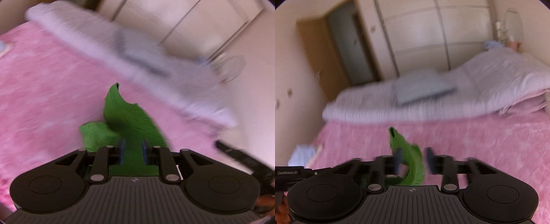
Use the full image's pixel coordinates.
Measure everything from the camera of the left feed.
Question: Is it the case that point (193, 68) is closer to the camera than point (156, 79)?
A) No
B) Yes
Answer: A

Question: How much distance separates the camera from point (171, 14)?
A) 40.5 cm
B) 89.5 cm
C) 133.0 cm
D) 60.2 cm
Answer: C

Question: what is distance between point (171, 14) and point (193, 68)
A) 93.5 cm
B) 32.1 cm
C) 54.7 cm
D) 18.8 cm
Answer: A

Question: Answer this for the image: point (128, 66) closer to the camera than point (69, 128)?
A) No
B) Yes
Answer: A

